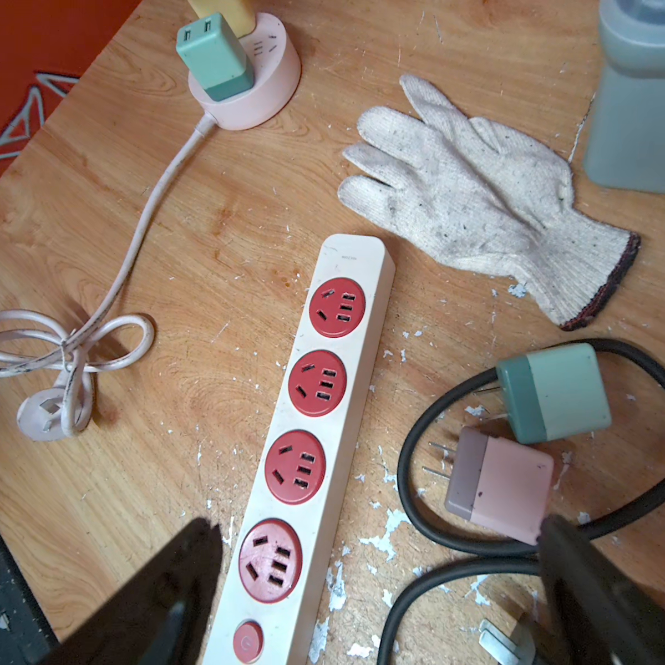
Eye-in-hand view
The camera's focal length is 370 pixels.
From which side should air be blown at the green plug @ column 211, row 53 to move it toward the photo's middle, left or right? left
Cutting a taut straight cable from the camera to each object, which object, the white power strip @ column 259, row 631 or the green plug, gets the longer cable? the green plug
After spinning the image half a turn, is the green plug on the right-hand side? yes
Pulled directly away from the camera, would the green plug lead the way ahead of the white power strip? yes
